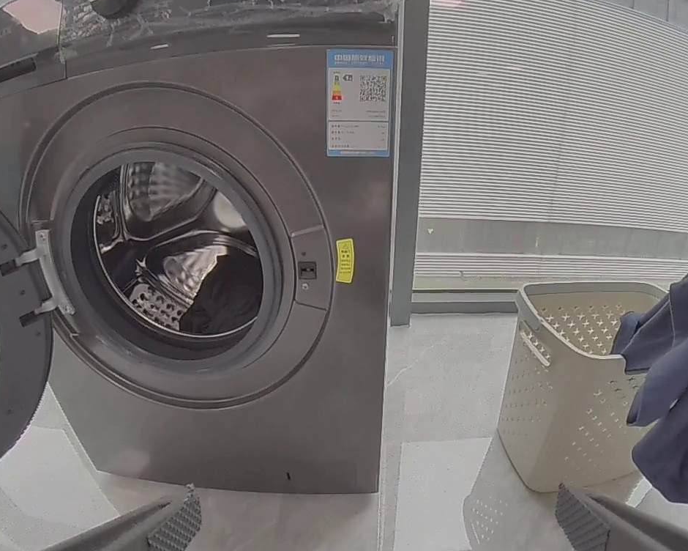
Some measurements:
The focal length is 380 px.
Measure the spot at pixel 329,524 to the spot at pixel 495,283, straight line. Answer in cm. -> about 103.6cm
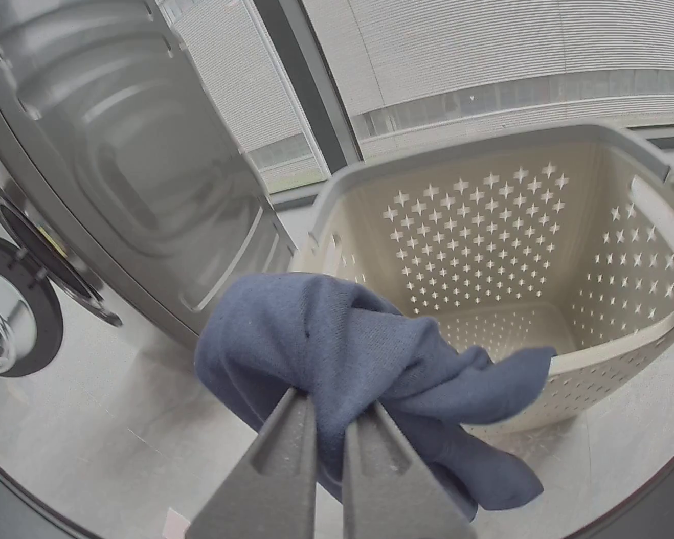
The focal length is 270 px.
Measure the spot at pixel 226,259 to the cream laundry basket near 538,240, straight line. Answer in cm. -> about 53.9cm
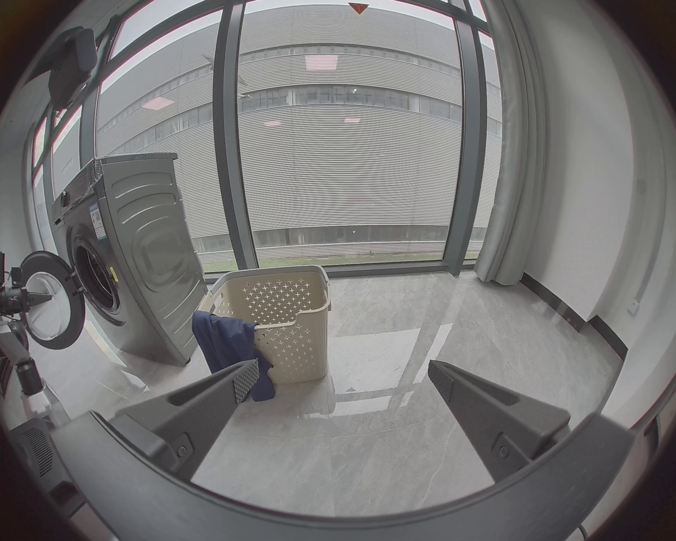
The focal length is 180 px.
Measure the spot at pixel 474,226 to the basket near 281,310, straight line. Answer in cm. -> about 145.0cm
